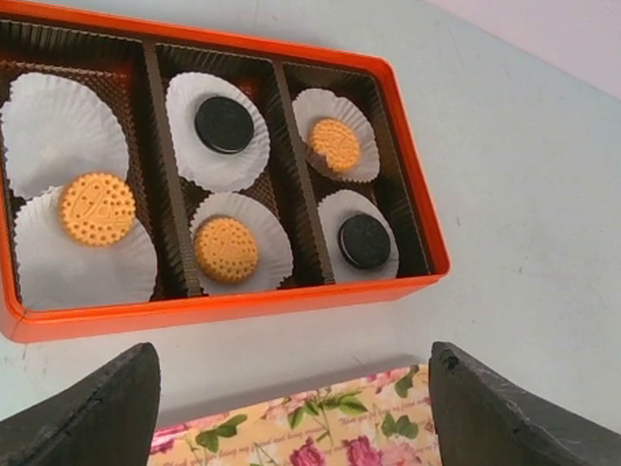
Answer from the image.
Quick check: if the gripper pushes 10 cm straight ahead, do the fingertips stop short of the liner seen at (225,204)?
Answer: yep
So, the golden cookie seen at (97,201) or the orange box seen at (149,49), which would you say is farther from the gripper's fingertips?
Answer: the orange box
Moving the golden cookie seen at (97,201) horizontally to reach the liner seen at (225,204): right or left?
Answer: right
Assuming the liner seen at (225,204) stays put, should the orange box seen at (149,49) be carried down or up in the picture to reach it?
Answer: down
